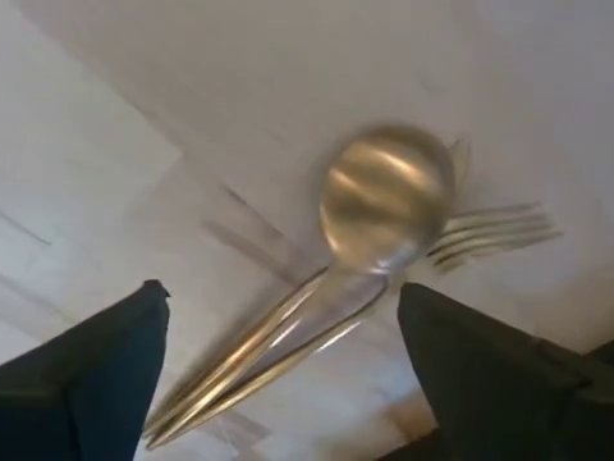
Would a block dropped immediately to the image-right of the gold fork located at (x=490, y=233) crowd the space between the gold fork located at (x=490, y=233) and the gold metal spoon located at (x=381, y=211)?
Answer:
no
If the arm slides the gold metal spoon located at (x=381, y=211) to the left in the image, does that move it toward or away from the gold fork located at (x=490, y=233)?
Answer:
away from
